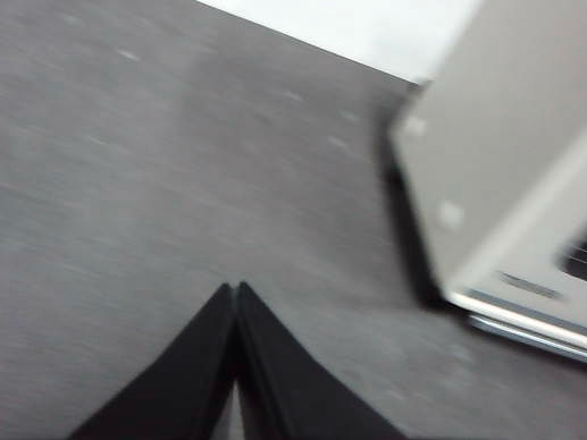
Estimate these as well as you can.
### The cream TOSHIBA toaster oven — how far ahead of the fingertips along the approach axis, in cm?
In the gripper's forward direction, the gap from the tips to the cream TOSHIBA toaster oven measures 18.6 cm.

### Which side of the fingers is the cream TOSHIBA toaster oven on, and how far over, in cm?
The horizontal offset in the image from the tool tip to the cream TOSHIBA toaster oven is 14.9 cm to the right.

